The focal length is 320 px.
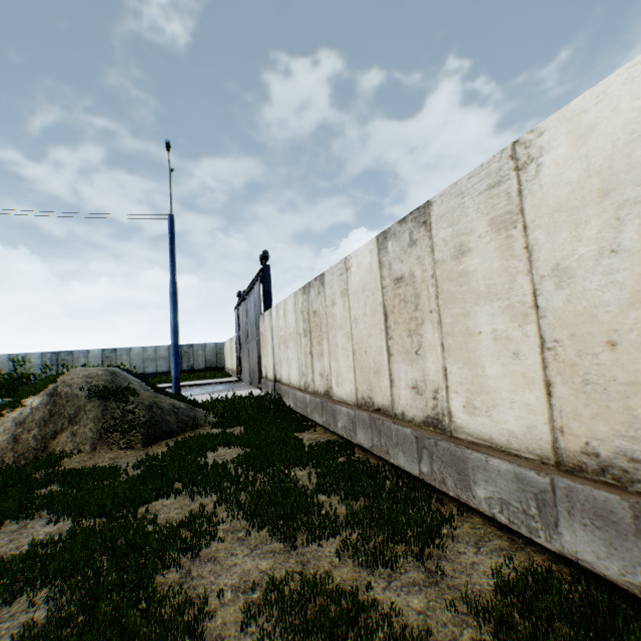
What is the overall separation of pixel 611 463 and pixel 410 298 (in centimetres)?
269

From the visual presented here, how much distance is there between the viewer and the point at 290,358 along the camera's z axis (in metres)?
10.4

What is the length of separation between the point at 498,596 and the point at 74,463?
7.43 metres

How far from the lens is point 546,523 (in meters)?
2.78

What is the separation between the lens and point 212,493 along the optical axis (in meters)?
4.75

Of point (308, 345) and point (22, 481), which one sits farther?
point (308, 345)

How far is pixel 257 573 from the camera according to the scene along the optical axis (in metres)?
2.95

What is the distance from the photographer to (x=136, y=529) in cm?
378

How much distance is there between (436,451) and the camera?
4.06m

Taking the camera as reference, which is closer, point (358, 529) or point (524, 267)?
point (524, 267)

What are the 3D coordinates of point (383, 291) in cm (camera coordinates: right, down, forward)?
(101, -46, 516)

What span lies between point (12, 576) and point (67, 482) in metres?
2.80

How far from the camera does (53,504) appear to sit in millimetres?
4609

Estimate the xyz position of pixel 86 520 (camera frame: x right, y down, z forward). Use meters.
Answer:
(-3.05, 2.60, 4.18)

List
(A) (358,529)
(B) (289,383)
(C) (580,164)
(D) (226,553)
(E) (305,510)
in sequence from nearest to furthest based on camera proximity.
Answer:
(C) (580,164), (D) (226,553), (A) (358,529), (E) (305,510), (B) (289,383)

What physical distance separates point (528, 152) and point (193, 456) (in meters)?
6.71

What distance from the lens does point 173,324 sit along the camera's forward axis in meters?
12.5

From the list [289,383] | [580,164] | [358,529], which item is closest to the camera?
[580,164]

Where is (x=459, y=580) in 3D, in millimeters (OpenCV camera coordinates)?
(1164, 2181, 2689)

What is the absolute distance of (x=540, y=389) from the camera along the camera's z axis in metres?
2.83

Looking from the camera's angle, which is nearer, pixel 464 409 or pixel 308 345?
pixel 464 409

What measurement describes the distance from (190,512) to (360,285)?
4271 mm

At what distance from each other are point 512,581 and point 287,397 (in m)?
8.73
